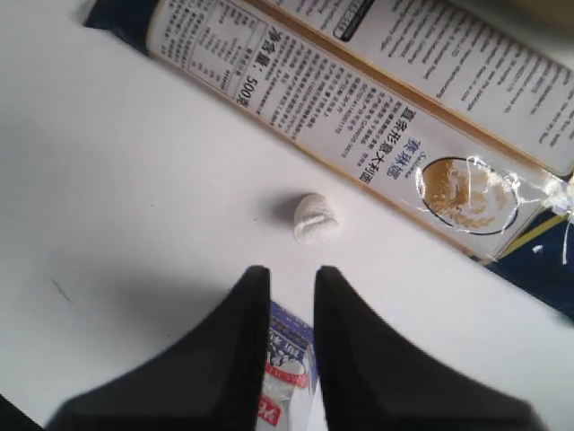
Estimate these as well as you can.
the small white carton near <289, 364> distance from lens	19.0 centimetres
